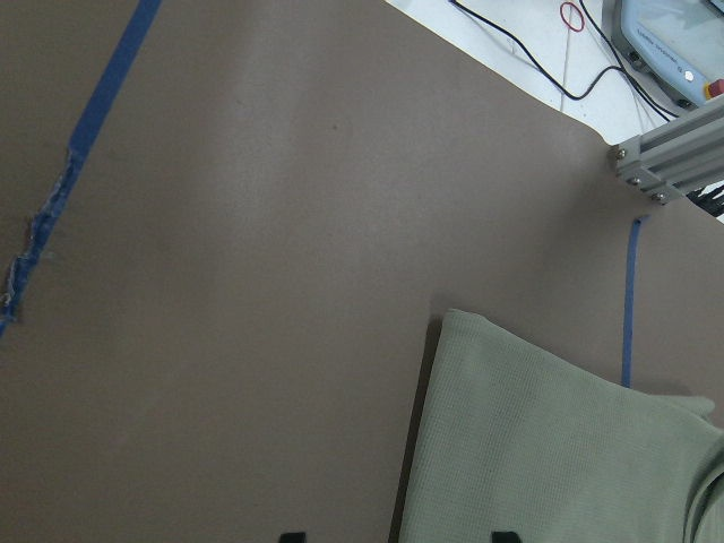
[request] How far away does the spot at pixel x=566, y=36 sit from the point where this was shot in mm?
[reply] Close to 651 mm.
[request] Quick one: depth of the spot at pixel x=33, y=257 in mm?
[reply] It's roughly 237 mm from the lens.
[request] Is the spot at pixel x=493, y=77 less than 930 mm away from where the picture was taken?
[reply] Yep
